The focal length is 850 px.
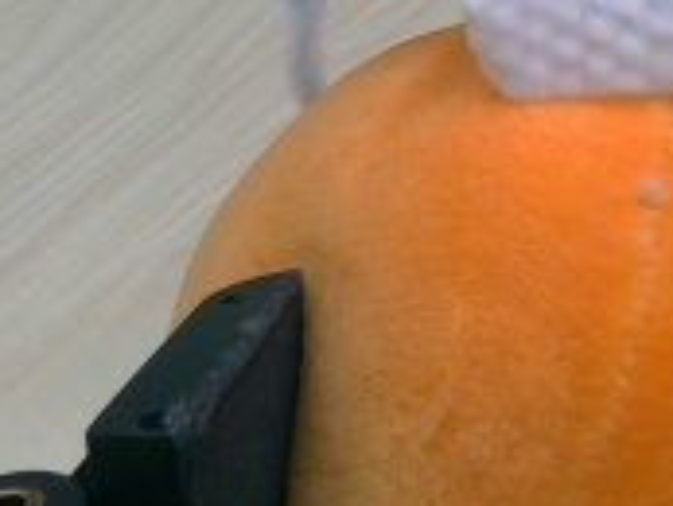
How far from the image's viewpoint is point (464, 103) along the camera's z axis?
3.51 inches

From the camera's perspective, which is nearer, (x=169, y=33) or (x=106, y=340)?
(x=106, y=340)

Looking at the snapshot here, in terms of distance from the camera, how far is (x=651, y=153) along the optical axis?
0.258ft

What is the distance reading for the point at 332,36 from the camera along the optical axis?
1.000 ft

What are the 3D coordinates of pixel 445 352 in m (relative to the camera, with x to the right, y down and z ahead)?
(0.010, 0.009, 0.077)

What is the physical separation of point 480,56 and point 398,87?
0.010 m

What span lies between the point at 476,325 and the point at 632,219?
18 mm

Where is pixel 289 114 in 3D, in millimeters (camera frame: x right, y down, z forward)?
(-13, -43, 273)

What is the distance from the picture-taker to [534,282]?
7.6 cm

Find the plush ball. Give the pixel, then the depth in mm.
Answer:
(589, 430), 70 mm

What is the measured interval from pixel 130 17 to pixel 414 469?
281 mm

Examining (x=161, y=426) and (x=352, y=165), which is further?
(x=352, y=165)

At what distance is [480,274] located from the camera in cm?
7.8

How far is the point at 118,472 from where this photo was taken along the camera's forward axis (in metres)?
0.066

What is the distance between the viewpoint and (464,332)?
0.250ft

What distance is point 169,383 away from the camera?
2.81 inches
